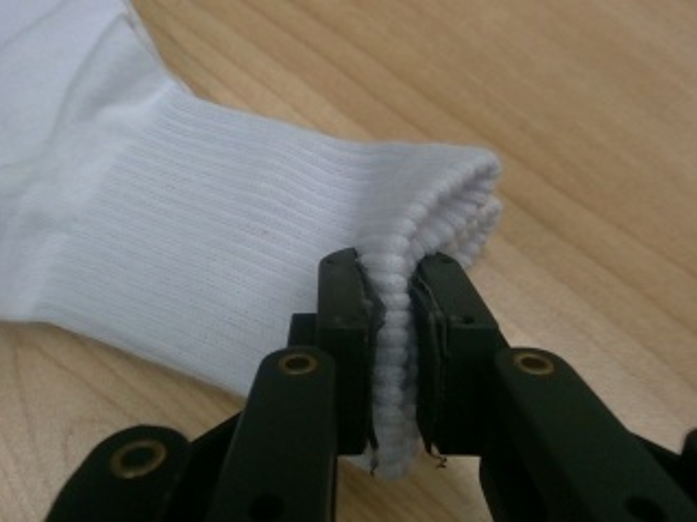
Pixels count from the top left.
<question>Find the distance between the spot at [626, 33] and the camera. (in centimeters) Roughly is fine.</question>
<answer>15 centimeters.</answer>
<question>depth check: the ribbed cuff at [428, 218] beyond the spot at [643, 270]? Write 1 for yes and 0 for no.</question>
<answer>0</answer>
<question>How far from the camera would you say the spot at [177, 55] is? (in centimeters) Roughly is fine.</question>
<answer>Maybe 16 centimeters.</answer>
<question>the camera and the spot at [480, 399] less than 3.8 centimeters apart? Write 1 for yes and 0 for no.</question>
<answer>0</answer>
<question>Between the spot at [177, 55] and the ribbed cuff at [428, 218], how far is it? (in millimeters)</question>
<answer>Straight line: 113 millimeters.</answer>
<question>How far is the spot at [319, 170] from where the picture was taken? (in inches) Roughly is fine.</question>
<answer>5 inches.</answer>
